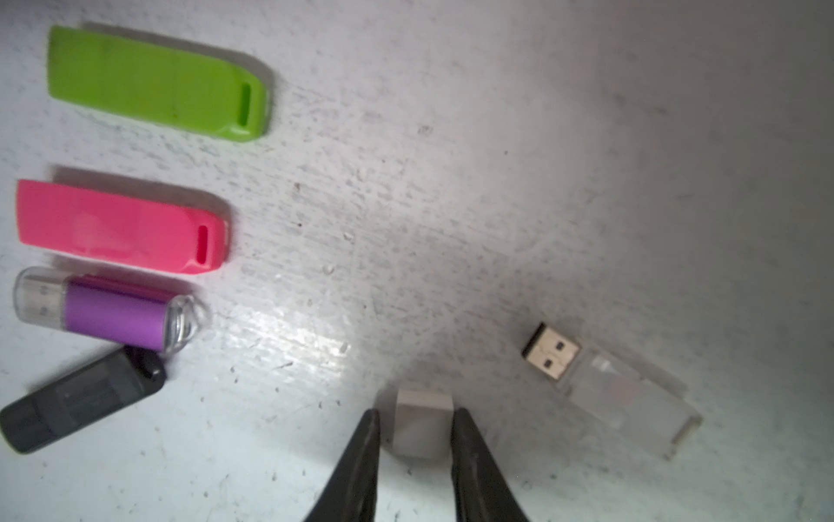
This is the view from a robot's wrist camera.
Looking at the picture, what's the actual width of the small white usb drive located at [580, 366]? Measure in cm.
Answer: 1.8 centimetres
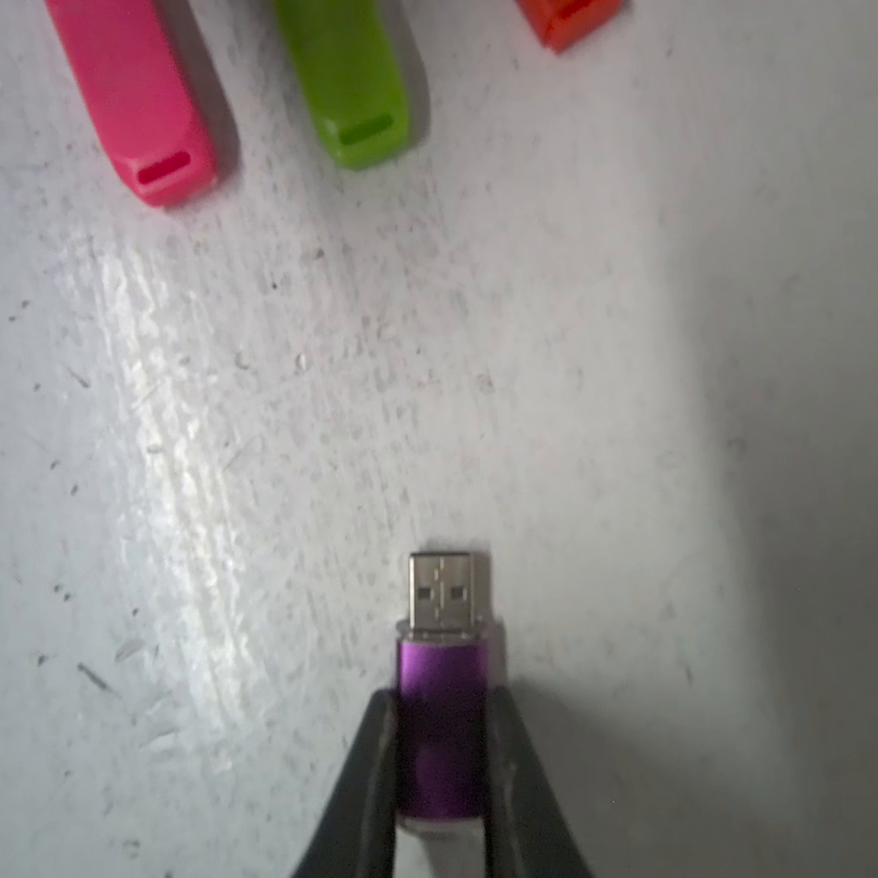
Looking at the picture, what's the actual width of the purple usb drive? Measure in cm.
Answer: 1.6 centimetres
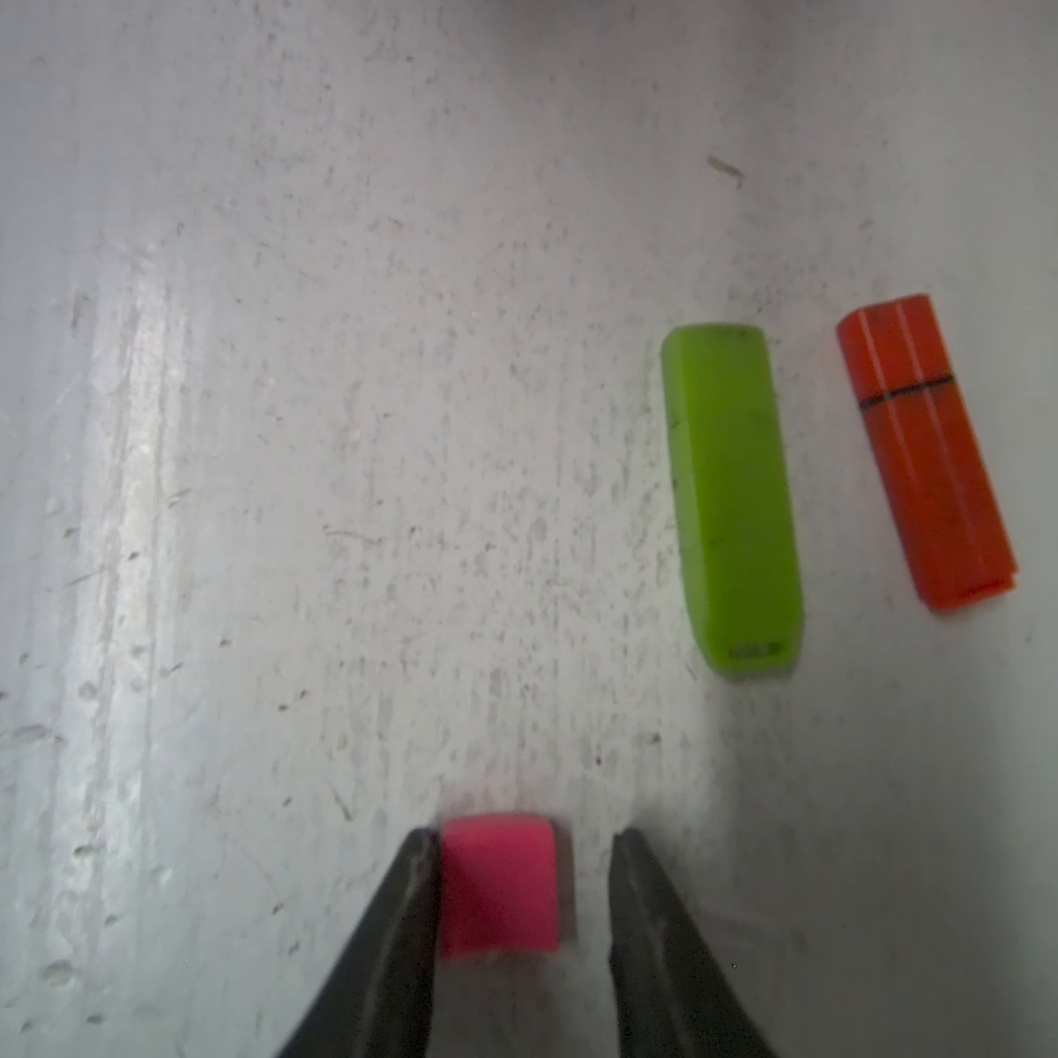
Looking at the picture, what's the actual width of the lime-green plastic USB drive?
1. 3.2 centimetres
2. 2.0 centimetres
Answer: 2
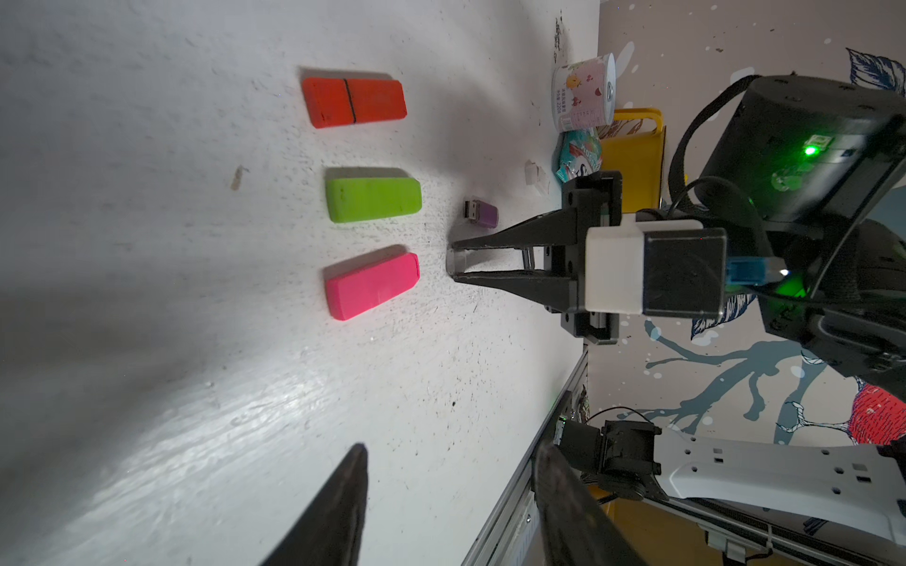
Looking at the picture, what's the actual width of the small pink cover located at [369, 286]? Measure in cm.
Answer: 1.9 centimetres
